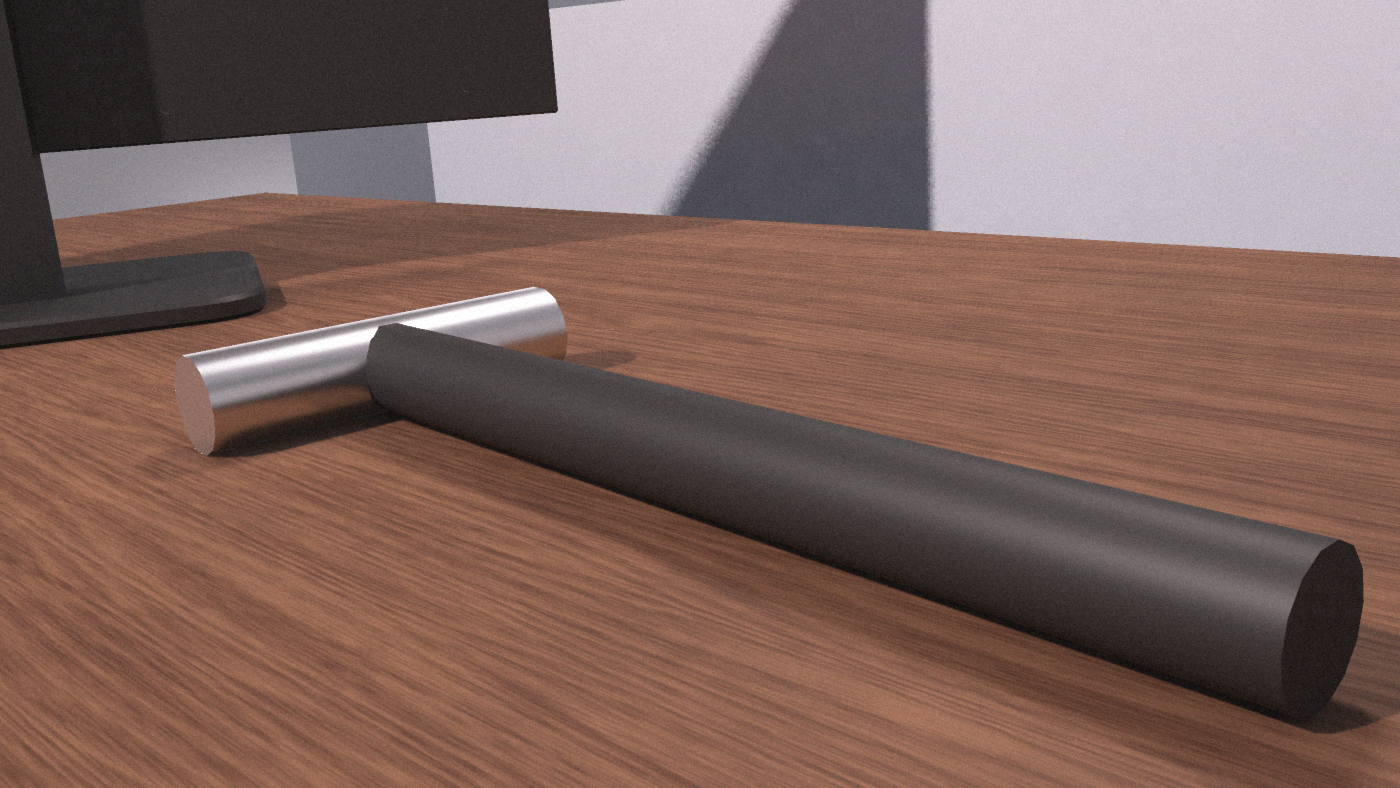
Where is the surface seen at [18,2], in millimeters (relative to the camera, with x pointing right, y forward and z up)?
(-290, 545, 166)

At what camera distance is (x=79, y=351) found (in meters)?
0.486

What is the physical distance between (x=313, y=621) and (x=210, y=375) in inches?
4.78

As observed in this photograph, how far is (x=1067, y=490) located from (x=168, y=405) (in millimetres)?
295

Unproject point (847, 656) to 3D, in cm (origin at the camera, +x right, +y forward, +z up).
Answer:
(2.3, 20.3, -4.2)

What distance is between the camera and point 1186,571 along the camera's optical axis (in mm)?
176

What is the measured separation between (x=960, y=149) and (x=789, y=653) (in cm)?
68.7

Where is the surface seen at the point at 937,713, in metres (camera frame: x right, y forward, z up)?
(0.034, 0.184, -0.046)

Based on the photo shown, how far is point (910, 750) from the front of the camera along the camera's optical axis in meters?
0.175

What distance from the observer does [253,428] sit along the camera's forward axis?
33.4 centimetres

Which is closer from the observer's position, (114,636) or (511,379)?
(114,636)

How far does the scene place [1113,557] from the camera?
0.183 meters

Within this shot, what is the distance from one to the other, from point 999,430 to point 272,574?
17.1cm

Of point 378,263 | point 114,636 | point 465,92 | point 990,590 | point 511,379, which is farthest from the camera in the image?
point 378,263

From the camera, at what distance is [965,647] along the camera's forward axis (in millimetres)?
203

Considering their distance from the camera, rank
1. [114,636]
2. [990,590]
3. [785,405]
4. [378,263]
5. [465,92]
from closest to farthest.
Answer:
[990,590], [114,636], [785,405], [465,92], [378,263]

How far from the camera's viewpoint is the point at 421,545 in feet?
0.862

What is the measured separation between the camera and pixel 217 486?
1.018 ft

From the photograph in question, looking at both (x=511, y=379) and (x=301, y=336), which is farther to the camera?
(x=301, y=336)

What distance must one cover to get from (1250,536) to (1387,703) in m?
0.032

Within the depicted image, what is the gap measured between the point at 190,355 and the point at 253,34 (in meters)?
0.299

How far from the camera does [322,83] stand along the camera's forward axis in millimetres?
595
